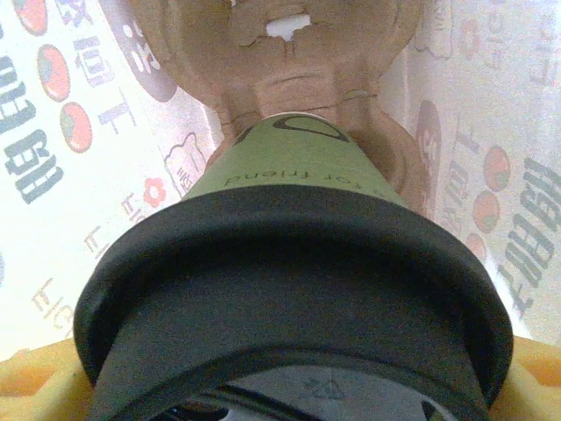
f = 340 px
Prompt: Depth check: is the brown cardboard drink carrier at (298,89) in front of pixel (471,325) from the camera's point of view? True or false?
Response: False

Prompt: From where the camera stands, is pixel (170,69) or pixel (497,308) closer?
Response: Pixel (497,308) is in front.

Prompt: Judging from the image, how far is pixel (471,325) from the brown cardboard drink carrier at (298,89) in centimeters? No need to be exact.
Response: My estimate is 13 cm.

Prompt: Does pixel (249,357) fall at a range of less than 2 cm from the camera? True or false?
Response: False

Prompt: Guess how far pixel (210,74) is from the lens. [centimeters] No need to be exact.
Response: 16 cm or so.

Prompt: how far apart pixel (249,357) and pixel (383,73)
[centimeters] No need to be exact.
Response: About 15 cm apart.

